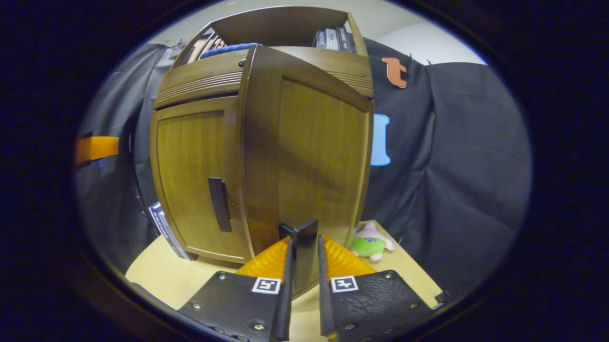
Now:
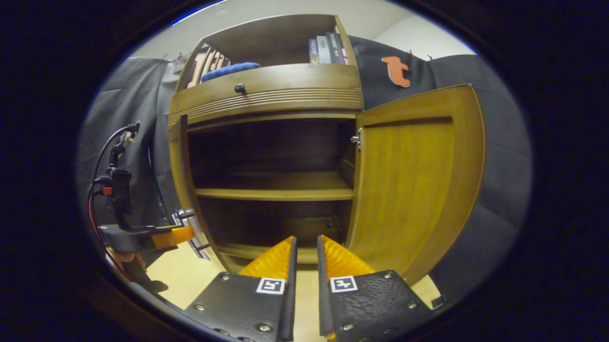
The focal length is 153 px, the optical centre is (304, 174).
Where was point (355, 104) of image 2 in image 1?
[366, 92]
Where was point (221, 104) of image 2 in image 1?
[219, 80]
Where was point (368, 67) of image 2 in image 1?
hidden
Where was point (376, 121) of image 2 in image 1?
moved
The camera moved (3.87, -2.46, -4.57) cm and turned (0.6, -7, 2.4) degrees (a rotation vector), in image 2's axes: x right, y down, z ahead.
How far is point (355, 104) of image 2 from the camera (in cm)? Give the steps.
Match in image 1: (366, 92)
Lens distortion: too large to triangulate
Depth by eye ≈ 28.5 cm
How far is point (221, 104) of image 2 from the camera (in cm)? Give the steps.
Match in image 1: (219, 80)
Lens distortion: too large to triangulate
Depth by eye ≈ 29.0 cm
